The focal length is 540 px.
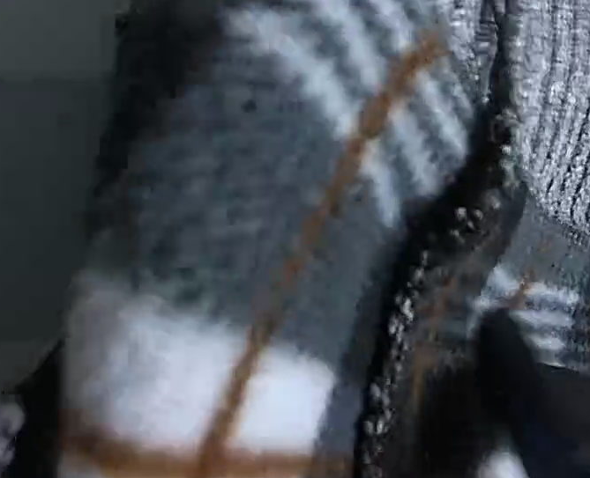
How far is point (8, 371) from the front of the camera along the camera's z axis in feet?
0.358

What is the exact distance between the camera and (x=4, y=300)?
11.2 centimetres

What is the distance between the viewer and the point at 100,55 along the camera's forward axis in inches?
5.25

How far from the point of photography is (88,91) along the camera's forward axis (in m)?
0.130

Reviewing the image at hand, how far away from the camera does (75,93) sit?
12.8 cm
